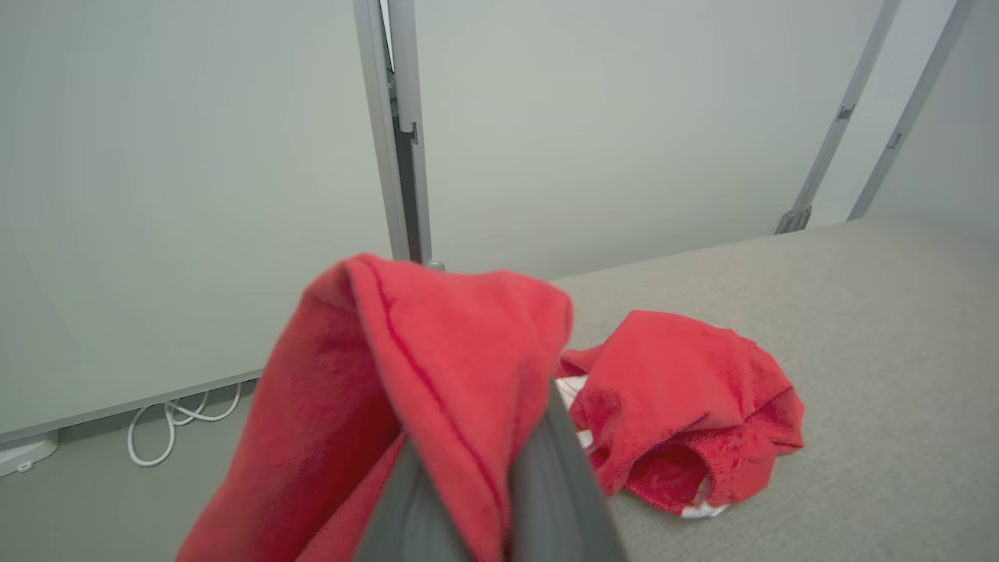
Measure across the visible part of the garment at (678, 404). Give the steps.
Real size ≈ 13.0 cm
Opposite edges: (629, 315), (733, 502)
Apparent size = sqrt((733 - 629)^2 + (502 - 315)^2) = 214 px
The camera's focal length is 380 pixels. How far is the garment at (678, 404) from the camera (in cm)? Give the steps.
Distance from the camera = focal length * real size / apparent size = 380 * 13.0 / 214 = 23.1 cm
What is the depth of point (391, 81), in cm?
54.5
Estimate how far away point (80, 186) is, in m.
0.46
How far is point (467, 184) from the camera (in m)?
0.68
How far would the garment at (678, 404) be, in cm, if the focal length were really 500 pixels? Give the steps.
Distance from the camera = focal length * real size / apparent size = 500 * 13.0 / 214 = 30.4 cm
